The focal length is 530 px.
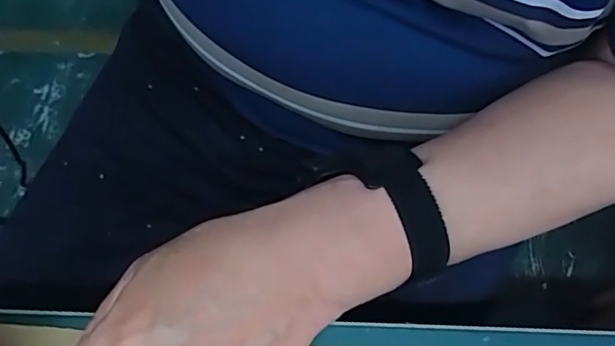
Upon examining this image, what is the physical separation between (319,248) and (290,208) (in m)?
0.026

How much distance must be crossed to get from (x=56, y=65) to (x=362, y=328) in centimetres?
109.8

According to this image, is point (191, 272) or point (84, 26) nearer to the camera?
point (191, 272)

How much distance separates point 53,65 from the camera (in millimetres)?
1194

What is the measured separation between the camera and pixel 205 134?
0.475 metres

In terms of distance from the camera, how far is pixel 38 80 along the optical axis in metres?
1.183

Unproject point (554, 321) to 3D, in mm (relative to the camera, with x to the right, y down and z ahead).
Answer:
(462, 277, 940)

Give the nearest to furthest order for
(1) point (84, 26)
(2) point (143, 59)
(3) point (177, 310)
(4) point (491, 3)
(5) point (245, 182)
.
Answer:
(3) point (177, 310) → (4) point (491, 3) → (5) point (245, 182) → (2) point (143, 59) → (1) point (84, 26)

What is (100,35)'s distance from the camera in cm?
121.2

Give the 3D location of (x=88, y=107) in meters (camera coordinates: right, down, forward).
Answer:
(-0.205, -0.061, 0.533)

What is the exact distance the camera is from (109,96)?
521 mm

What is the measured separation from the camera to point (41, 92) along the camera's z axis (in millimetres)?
1175

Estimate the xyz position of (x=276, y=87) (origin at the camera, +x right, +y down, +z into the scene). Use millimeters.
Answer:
(-19, -56, 361)

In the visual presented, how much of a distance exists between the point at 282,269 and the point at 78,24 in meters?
1.136

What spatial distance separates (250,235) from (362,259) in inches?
2.28

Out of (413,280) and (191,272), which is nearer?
(191,272)

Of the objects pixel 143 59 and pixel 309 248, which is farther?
pixel 143 59

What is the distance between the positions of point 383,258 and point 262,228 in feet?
0.211

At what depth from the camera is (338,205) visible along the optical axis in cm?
27.7

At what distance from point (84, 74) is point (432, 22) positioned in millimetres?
1028

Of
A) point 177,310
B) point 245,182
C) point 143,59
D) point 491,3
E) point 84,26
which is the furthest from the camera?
point 84,26

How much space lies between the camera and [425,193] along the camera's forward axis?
27.4cm

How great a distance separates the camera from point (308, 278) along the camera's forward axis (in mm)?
268
